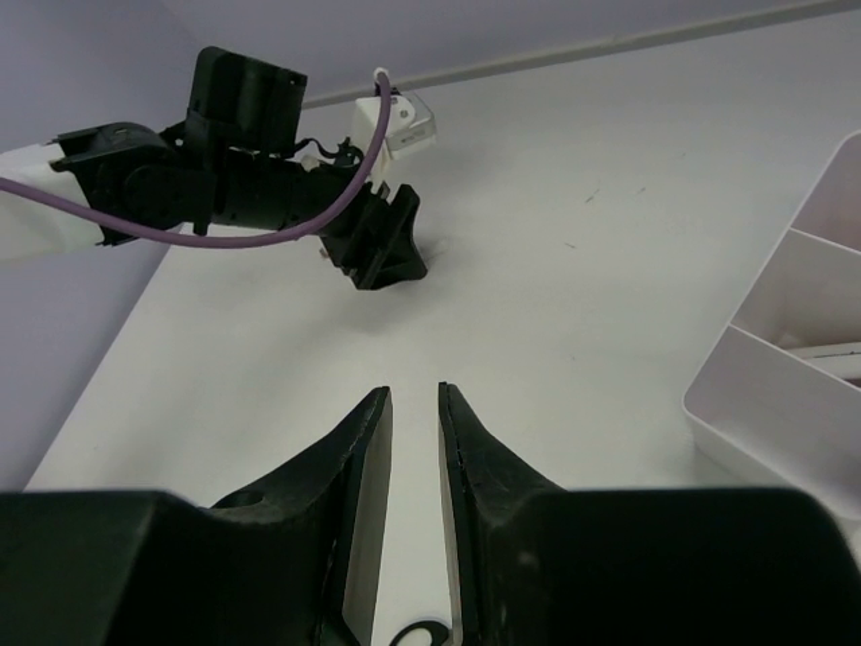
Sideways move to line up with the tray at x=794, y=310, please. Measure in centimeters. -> Taken left-right from the claw, the tray at x=794, y=310 is located 21 centimeters to the right.
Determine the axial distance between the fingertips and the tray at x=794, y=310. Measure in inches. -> The fingertips would come level with the tray at x=794, y=310 after a forward move of 5 inches.
